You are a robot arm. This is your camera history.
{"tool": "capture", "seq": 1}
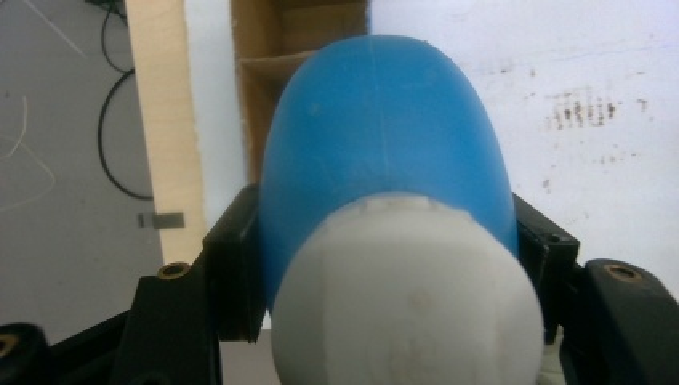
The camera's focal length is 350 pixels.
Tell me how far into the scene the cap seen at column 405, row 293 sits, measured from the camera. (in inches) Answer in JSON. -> {"estimate_in": 2.1}
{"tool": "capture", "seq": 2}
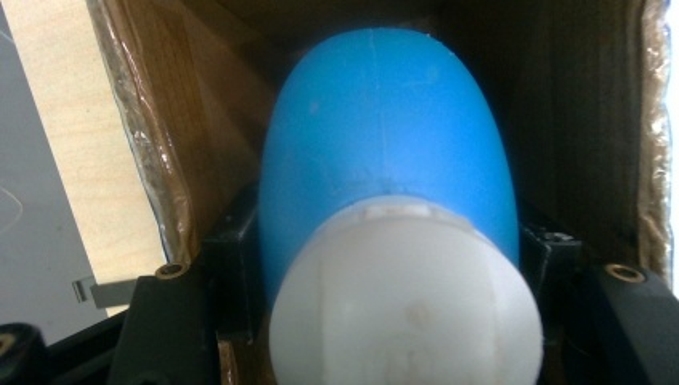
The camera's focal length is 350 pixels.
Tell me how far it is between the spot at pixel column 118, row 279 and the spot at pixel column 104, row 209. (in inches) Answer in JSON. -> {"estimate_in": 2.3}
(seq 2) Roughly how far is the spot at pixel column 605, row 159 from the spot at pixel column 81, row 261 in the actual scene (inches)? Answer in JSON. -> {"estimate_in": 50.5}
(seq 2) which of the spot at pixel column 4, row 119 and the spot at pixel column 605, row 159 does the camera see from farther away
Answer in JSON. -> {"estimate": "spot at pixel column 4, row 119"}
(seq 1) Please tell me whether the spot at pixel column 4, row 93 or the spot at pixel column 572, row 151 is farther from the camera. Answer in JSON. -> {"estimate": "spot at pixel column 4, row 93"}
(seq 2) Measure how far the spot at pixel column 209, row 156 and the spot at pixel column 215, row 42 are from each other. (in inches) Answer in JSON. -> {"estimate_in": 1.6}
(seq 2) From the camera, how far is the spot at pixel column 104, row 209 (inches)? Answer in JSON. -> {"estimate_in": 10.7}
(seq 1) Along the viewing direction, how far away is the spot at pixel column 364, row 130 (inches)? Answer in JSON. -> {"estimate_in": 2.9}
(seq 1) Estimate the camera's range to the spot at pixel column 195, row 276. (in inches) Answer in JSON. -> {"estimate_in": 2.8}
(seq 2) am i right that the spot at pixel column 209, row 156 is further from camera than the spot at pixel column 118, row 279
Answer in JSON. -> {"estimate": false}
